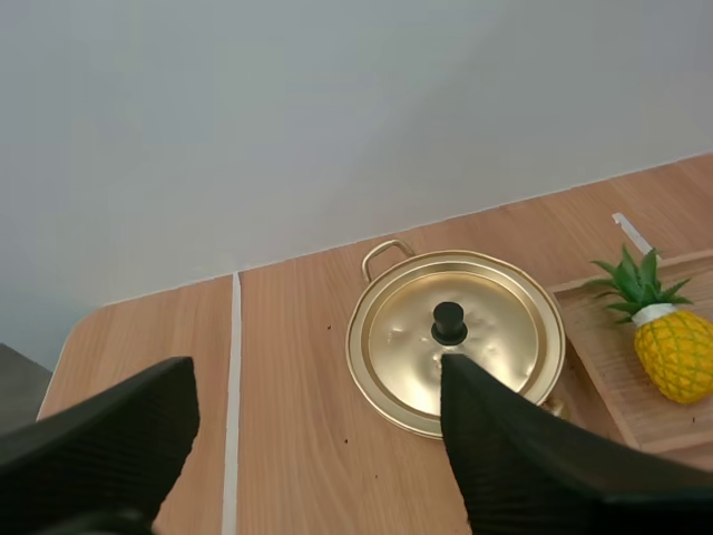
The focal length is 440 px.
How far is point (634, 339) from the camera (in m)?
0.351
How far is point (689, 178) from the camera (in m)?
0.497
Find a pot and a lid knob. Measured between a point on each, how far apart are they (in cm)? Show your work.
Pot: pixel (469, 303), depth ≈ 35.6 cm
Lid knob: pixel (449, 331), depth ≈ 32.4 cm
Gap in the image plane ≈ 2.9 cm
Depth gap = 35.6 − 32.4 = 3.2 cm
Total distance = √(gap in the image plane² + depth gap²) = √(2.9² + 3.2²) = 4.3 cm
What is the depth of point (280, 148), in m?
0.424
